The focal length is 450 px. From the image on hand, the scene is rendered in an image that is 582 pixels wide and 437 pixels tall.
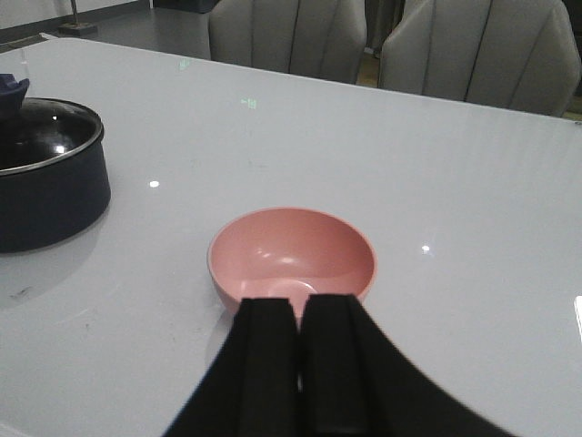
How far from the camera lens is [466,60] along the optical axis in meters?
1.20

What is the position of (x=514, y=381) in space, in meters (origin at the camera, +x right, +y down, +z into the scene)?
(0.167, 0.129, 0.335)

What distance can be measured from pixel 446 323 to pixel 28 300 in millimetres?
350

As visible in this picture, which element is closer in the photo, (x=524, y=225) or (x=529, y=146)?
(x=524, y=225)

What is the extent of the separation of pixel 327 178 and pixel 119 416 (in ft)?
1.20

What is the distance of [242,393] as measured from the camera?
0.08m

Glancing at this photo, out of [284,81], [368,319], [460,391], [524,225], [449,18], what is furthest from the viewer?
[449,18]

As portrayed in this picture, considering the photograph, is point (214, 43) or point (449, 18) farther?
point (214, 43)

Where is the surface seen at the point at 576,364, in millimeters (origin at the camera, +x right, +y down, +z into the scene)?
(225, 122, 351)

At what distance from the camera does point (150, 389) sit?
314 mm

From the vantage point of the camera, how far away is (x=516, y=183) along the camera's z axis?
1.936 ft

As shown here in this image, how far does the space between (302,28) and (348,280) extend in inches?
44.57

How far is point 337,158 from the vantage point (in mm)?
623

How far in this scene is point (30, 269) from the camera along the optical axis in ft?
1.34

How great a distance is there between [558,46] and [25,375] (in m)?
1.20

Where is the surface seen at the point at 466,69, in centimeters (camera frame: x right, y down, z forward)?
(47.6, -37.0, 120.9)

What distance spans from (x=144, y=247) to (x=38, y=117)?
0.582ft

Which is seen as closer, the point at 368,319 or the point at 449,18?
the point at 368,319

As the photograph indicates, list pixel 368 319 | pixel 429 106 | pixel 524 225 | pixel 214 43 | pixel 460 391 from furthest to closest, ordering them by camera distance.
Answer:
pixel 214 43
pixel 429 106
pixel 524 225
pixel 460 391
pixel 368 319

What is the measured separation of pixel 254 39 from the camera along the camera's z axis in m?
1.37

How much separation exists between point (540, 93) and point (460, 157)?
0.61m

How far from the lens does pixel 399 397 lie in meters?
0.07

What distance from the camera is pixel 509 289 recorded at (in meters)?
0.42
